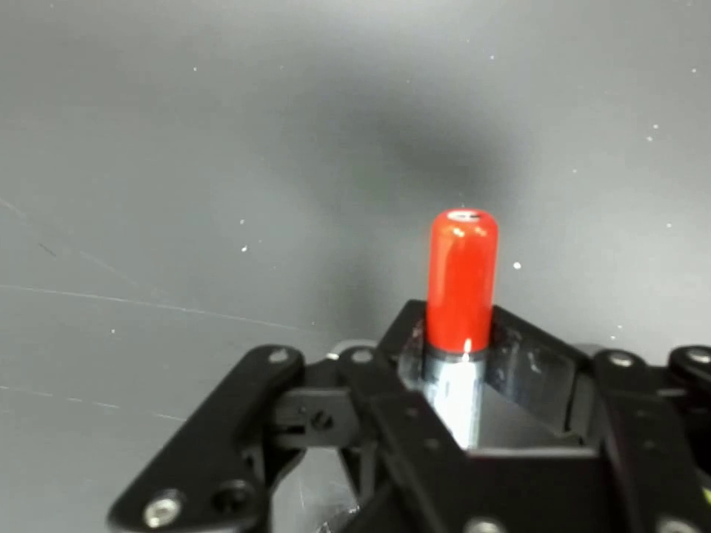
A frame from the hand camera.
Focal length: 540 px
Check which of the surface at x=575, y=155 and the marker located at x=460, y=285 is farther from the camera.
surface at x=575, y=155

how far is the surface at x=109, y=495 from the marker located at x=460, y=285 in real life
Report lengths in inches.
10.9

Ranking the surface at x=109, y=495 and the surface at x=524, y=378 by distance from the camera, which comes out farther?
surface at x=109, y=495

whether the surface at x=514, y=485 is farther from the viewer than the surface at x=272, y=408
No.

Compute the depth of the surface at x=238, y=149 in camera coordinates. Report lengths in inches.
9.2

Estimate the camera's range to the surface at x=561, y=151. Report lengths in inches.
8.6

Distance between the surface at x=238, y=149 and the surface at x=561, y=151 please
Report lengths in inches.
5.3

